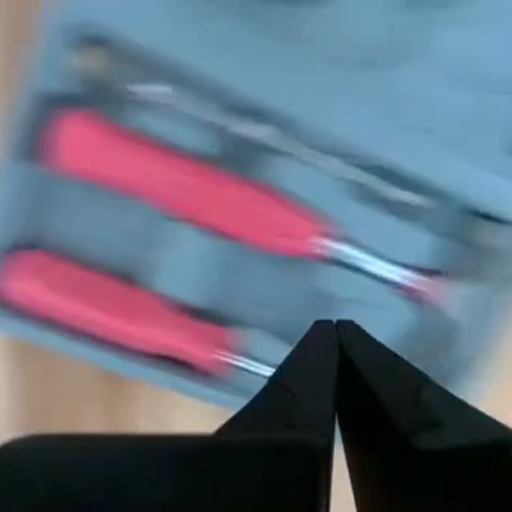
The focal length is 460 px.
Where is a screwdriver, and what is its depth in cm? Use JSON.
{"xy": [47, 286], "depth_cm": 18.5}
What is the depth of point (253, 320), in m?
0.20
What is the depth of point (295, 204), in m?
0.18
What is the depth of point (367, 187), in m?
0.19
